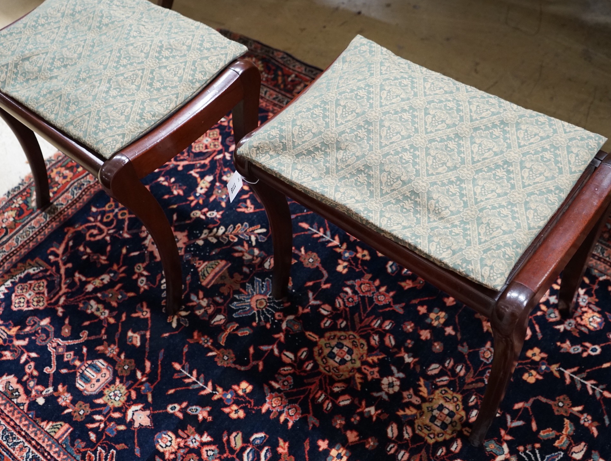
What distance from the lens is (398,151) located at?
1159mm

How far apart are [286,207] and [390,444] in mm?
585

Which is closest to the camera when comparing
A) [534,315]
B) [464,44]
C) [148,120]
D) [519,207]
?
[519,207]

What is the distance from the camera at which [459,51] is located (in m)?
2.17

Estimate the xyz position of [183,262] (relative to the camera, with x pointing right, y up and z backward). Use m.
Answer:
(-0.34, -0.09, -1.72)

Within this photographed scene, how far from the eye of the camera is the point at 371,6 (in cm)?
236

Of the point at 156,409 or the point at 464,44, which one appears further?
the point at 464,44

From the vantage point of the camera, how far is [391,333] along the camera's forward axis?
155cm

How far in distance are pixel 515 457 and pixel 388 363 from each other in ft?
1.13

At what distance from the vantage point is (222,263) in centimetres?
171

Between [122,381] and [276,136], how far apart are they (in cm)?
75

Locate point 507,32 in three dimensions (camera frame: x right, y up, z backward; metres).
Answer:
(0.73, 0.72, -2.21)

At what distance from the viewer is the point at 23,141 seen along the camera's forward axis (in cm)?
168

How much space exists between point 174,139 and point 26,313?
717 millimetres

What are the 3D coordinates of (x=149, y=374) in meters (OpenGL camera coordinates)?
(-0.39, -0.36, -1.52)

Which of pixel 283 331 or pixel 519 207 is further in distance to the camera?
pixel 283 331

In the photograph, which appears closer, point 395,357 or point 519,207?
point 519,207

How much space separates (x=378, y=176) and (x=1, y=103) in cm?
91

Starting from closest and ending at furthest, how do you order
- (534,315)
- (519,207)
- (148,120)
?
(519,207) → (148,120) → (534,315)

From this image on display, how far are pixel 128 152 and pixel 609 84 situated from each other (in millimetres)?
1584

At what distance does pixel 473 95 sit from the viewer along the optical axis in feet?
4.11

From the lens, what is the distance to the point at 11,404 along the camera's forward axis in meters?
1.50

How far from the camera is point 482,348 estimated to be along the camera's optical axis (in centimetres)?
150
